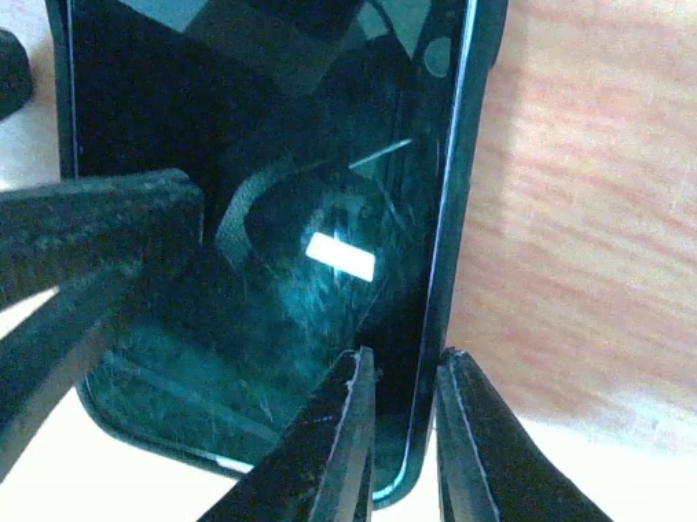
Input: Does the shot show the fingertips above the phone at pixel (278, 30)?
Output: No.
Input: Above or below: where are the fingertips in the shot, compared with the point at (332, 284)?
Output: Below.
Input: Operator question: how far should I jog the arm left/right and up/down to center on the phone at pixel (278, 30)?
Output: Left: 2.0 cm; up: 5.8 cm.
